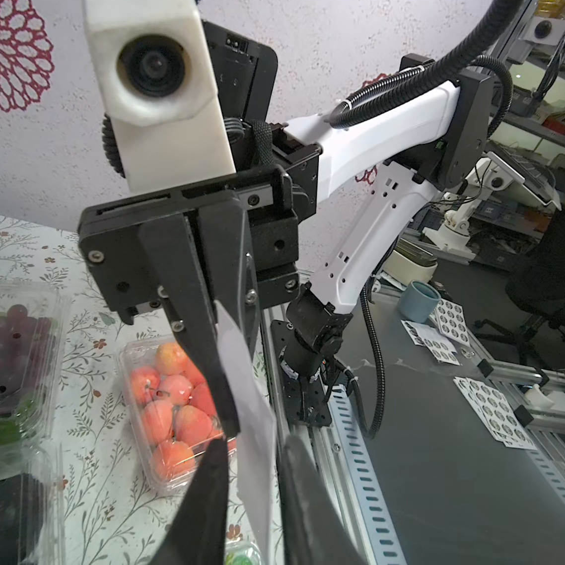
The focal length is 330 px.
What's the remaining forward stroke to the box at (168, 400)? I need it in mm. Just the number.
Answer: 218
How much do the fingers need to go left or right to get in line with the box at (168, 400)? I need it in mm.
Answer: left 110
